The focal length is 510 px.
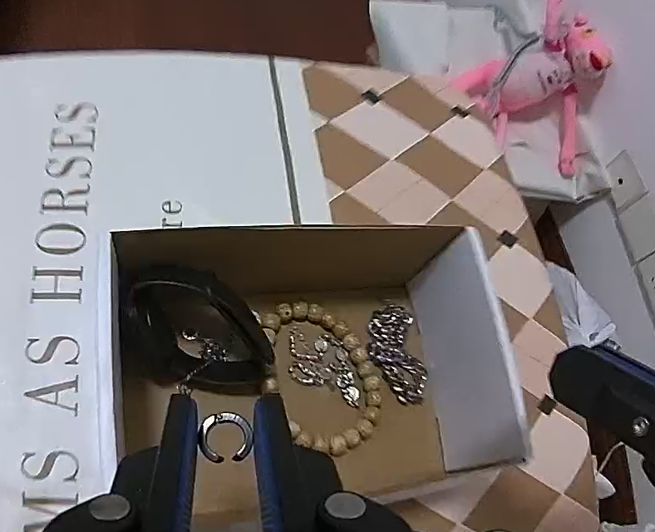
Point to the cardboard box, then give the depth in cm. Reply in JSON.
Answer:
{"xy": [466, 366], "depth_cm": 26.0}

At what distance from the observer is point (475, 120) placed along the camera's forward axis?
0.416m

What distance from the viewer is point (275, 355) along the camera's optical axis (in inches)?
10.55

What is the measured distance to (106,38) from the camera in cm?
92.9

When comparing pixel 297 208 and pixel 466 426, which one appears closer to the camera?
pixel 466 426

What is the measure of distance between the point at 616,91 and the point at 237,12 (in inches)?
32.96

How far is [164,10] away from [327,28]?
0.389 m

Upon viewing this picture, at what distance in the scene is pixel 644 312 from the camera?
75.7cm

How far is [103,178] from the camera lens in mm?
282

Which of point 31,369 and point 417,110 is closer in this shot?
point 31,369

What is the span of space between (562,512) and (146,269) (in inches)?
11.68

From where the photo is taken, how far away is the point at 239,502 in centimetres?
22.9

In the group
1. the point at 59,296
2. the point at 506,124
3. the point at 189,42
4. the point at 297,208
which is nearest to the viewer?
the point at 59,296

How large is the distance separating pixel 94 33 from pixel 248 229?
96.9cm

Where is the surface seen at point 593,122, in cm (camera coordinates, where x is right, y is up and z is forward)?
(50.0, 25.6, 82.0)

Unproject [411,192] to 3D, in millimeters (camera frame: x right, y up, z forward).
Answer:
(60, 51, 353)

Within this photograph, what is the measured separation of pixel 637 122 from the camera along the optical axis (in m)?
0.730

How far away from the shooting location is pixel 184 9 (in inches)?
40.87
